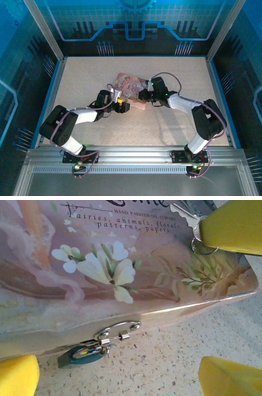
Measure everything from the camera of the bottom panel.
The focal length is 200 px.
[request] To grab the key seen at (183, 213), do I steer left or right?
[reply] right
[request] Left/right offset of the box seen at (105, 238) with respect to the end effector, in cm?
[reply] 0.6 cm to the left
